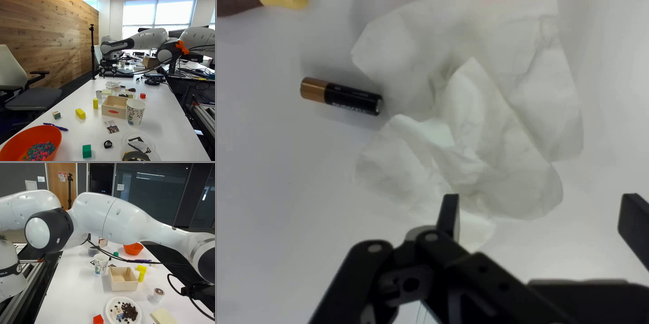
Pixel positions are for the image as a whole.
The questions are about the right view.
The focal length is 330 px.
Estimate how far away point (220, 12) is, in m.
0.190
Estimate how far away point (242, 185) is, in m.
0.246
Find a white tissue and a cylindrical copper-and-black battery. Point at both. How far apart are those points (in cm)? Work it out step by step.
White tissue: pixel (478, 107), depth ≈ 18.2 cm
Cylindrical copper-and-black battery: pixel (345, 97), depth ≈ 20.0 cm
Offset across the image ≈ 8.1 cm
Depth offset = 20.0 - 18.2 = 1.8 cm
Straight-line distance = √(offset across the image² + depth offset²) = √(8.1² + 1.8²) = 8.3 cm
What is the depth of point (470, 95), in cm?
18.2
